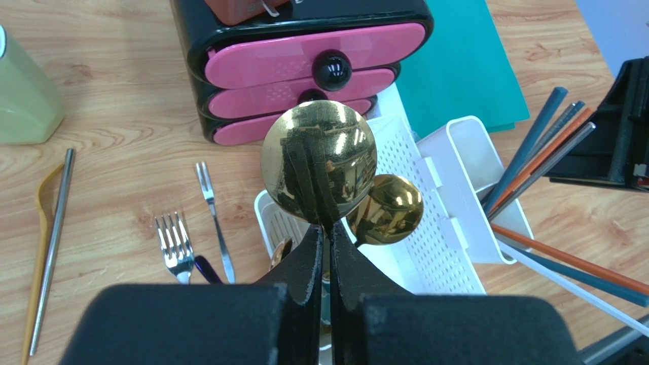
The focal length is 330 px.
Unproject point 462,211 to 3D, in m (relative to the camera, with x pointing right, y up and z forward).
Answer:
(0.116, -0.023, 0.286)

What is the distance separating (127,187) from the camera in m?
0.33

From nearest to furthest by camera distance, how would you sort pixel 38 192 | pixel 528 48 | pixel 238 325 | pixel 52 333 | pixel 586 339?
pixel 238 325 → pixel 52 333 → pixel 38 192 → pixel 586 339 → pixel 528 48

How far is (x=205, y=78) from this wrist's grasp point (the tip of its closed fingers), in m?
0.15

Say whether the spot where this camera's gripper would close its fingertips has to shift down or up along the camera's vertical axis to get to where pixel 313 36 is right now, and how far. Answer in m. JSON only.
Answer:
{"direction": "up", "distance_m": 0.122}

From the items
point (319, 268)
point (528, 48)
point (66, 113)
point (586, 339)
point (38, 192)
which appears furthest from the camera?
point (528, 48)

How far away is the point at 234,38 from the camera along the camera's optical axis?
0.21 m

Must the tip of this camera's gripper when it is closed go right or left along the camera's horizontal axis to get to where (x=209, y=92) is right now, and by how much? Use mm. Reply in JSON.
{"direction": "left", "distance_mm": 94}

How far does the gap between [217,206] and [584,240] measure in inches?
19.88

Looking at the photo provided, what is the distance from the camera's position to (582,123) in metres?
0.24

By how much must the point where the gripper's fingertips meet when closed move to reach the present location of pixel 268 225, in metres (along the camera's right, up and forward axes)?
(-0.042, -0.009, 0.080)

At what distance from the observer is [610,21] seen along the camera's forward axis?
0.59 meters

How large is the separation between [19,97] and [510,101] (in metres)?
0.56

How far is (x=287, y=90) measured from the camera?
287mm

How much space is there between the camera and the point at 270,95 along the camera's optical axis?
287 mm

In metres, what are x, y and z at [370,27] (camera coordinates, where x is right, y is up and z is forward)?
(0.031, 0.116, 0.241)

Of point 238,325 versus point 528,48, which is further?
point 528,48

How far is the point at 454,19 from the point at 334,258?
20.18 inches

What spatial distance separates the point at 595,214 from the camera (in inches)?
19.26

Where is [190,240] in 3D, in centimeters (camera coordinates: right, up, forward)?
(-14.1, -5.6, 33.3)

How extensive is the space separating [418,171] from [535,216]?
0.25m

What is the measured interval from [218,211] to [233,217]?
0.67 inches

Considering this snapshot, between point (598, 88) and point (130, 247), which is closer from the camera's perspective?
point (130, 247)

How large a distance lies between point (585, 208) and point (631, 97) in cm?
29.1

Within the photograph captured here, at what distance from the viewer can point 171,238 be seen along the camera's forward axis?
328 mm

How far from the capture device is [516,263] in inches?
16.91

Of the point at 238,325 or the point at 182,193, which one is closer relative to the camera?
the point at 238,325
